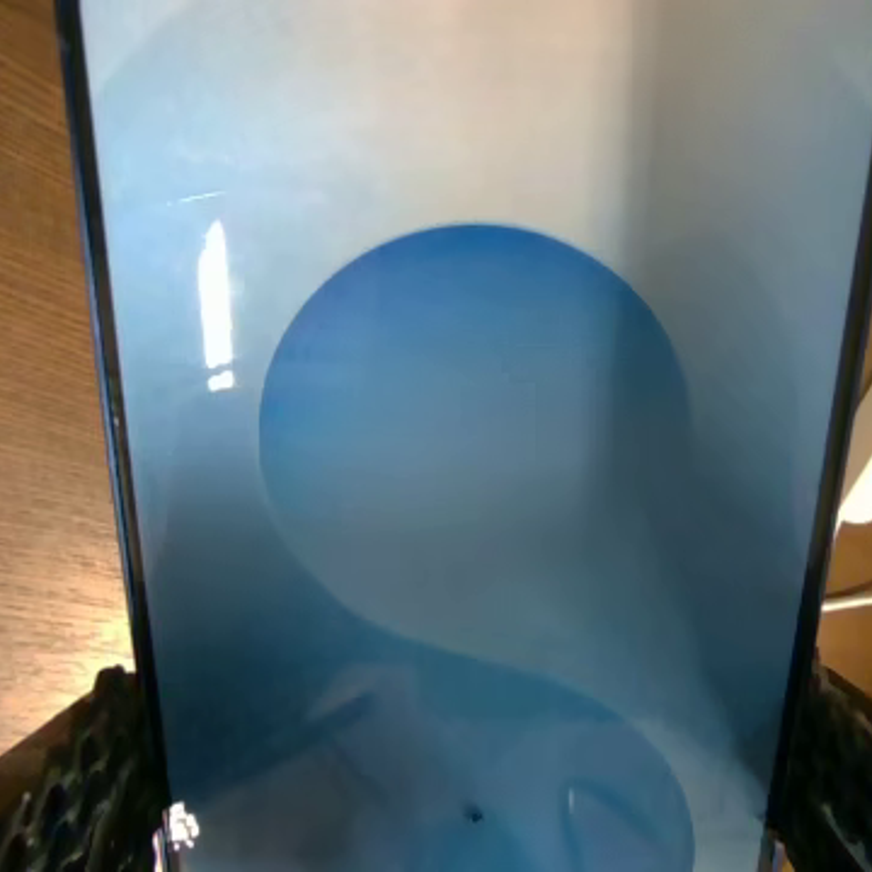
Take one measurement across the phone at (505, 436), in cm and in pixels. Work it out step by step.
Real span ≈ 7.6 cm
Edge pixels: (107, 436), (846, 436)
Apparent span = 846 − 107 = 739 px
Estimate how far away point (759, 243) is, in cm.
7.6
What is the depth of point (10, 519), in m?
0.242
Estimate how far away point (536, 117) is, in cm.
7.1
